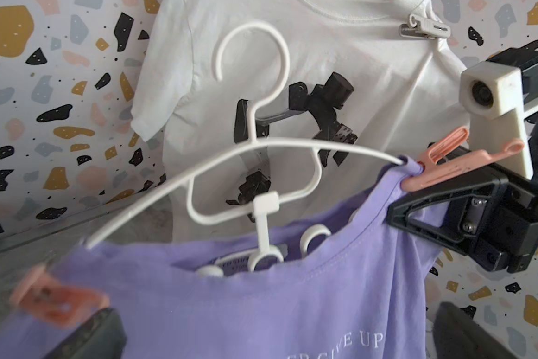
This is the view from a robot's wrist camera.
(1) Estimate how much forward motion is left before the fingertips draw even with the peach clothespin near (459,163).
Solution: 0.133 meters
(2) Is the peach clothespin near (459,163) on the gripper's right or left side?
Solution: Right
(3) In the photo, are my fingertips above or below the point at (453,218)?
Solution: Below
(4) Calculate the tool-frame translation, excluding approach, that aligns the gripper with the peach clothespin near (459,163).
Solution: 0.131 meters right, 0.025 meters down
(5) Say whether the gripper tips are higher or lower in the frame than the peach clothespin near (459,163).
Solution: Lower
